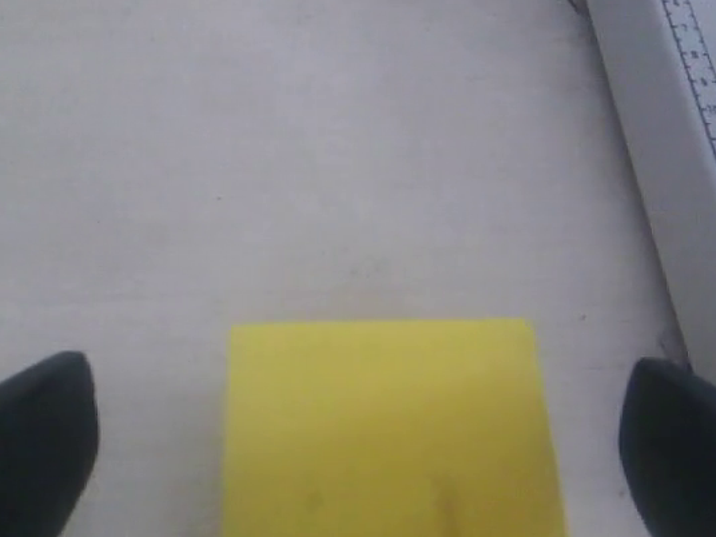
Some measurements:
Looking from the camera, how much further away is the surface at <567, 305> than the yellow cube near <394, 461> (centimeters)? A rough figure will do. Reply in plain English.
How much farther the surface at <567, 305> is than the yellow cube near <394, 461> from the camera: 8 cm.
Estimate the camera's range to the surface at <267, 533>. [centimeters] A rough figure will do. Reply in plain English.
The depth of the surface at <267, 533> is 11 cm.
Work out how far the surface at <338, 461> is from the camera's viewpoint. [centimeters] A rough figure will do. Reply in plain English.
The z-distance from the camera to the surface at <338, 461> is 12 cm.
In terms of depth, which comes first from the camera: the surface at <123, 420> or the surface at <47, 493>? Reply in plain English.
When the surface at <123, 420> and the surface at <47, 493> are compared by distance to the camera, the closer is the surface at <47, 493>.
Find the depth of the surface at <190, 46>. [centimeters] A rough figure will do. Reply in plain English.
The image puts the surface at <190, 46> at a depth of 22 cm.
